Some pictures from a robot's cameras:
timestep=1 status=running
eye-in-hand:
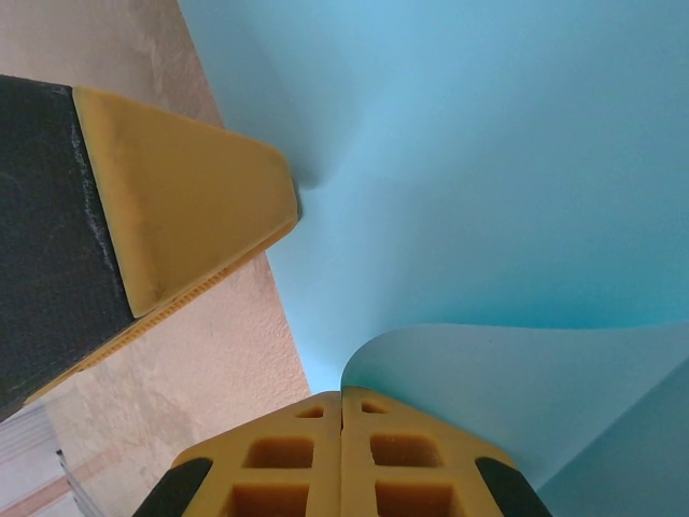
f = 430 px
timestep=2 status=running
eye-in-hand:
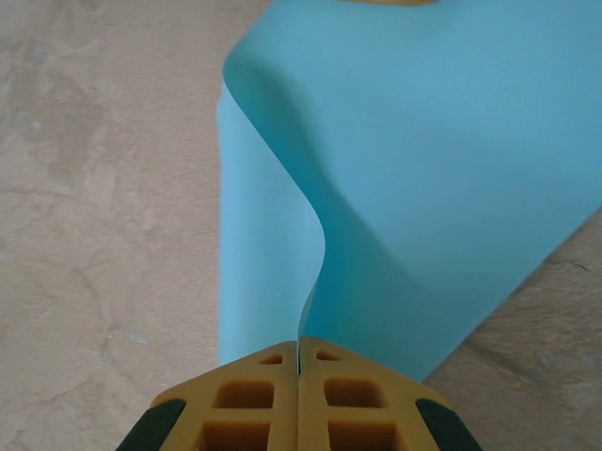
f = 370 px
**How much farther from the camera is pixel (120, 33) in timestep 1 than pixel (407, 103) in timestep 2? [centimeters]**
4.3 centimeters.

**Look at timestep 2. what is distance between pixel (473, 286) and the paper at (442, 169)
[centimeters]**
2.8 centimeters.

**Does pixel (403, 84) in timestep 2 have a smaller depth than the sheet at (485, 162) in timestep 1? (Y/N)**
N.

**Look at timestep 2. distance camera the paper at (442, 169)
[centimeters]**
8.5 centimeters.

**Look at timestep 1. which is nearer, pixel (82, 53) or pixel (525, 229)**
Pixel (525, 229).

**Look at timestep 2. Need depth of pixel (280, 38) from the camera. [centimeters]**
10.4 centimeters.

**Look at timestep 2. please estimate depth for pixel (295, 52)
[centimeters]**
10.1 centimeters.

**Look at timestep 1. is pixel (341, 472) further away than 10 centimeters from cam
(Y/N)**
N.

